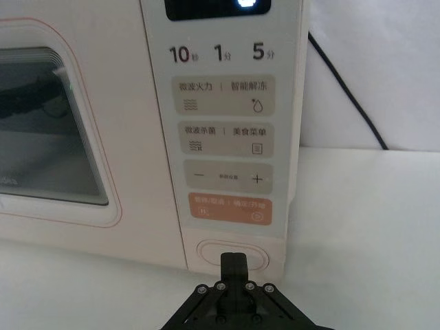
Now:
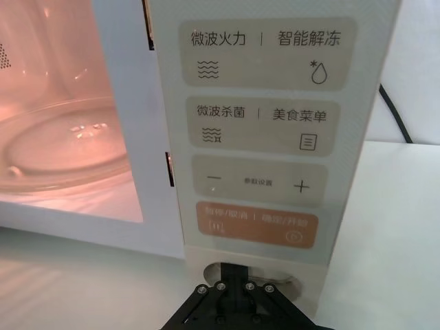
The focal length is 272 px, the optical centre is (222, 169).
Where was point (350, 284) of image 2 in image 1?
[317, 263]
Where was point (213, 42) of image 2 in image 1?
[192, 88]
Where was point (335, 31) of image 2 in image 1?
[263, 81]
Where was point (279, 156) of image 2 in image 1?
[240, 158]
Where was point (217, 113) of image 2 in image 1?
[198, 131]
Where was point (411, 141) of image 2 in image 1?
[386, 147]
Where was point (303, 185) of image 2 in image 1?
[258, 178]
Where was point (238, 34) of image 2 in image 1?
[207, 84]
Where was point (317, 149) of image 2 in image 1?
[263, 153]
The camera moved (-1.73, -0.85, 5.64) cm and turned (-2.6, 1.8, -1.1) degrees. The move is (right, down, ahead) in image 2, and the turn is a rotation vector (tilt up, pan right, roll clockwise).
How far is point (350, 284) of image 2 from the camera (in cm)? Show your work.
Match in image 1: (317, 263)
Lens distortion: small
Without the rotation = (317, 263) rotated by (2.6, -1.8, 1.1) degrees = (305, 250)
Disparity in x = 305 − 350 = -45 px
Pixels from centre = 305 − 222 = 83 px
Depth = (focal length × move right − pixels from centre × move ahead) ÷ disparity = (272 × (-1.73) − 83 × 5.64) ÷ (-45) = (-470.56 − 468.12) ÷ (-45) = -938.68 ÷ (-45) = 20.9 cm
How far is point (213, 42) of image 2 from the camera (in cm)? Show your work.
Match in image 1: (192, 88)
Lens distortion: small
Without the rotation = (192, 88) rotated by (2.6, -1.8, 1.1) degrees = (185, 73)
Disparity in y = 73 − 42 = 31 px
Pixels from centre = 73 − 169 = -96 px
Depth = (focal length × move down − pixels from centre × move ahead) ÷ disparity = (272 × (-0.85) − (-96) × 5.64) ÷ 31 = (-231.2 − (-541.44)) ÷ 31 = 310.24 ÷ 31 = 10.0 cm
